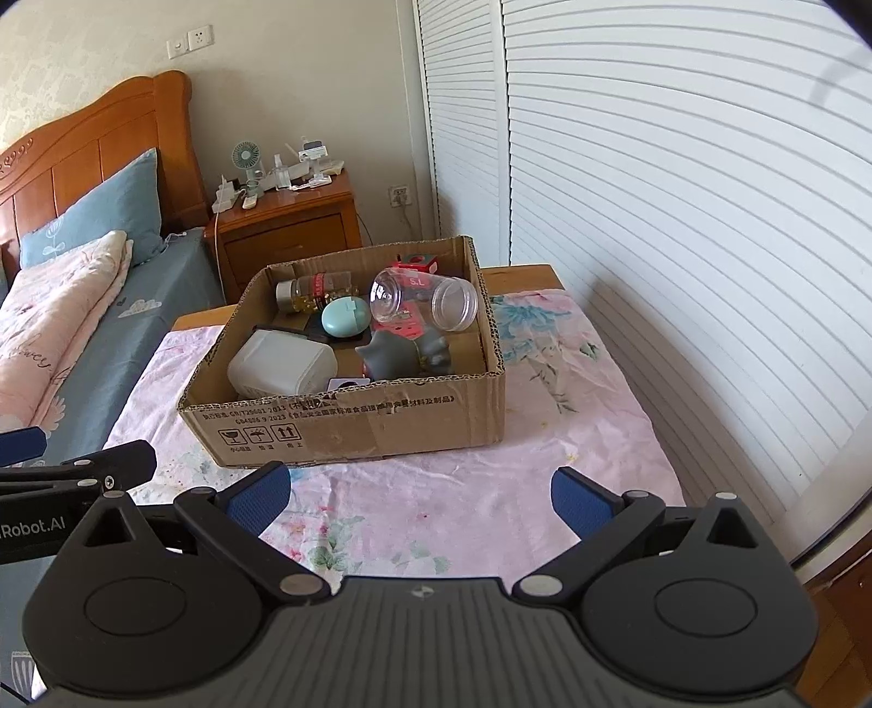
**If the camera pans left, does the white jug leave the frame later or earlier than whatever is at the centre right now?**
later

**On which side should I place a label so it sits over the white jug, left or right?**
left

